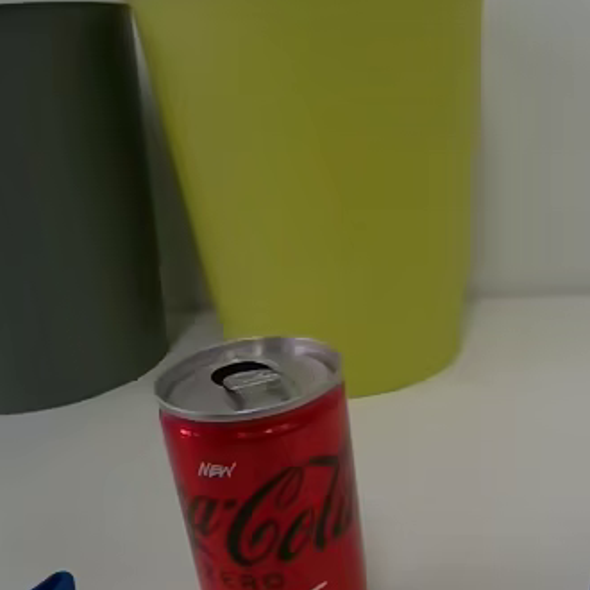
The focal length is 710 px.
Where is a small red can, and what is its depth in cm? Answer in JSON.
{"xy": [267, 515], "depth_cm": 18.2}
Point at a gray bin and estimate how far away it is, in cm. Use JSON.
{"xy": [27, 202], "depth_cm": 39.0}
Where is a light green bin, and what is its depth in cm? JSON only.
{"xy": [328, 147], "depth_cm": 34.3}
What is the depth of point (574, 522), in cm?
28.3
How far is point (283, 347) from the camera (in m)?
0.215
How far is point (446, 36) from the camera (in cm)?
34.0
